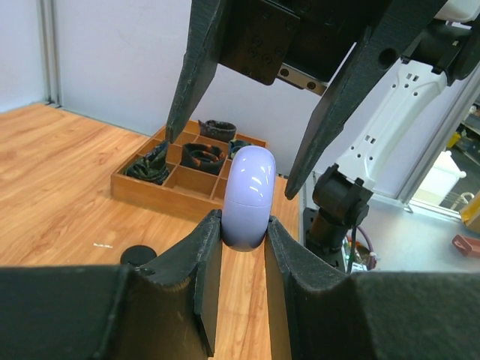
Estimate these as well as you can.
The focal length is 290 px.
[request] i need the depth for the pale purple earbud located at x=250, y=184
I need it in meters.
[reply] 0.118 meters.
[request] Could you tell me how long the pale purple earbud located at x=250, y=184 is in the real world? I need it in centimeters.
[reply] 4.5 centimeters.
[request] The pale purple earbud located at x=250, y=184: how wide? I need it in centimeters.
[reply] 1.9 centimeters.
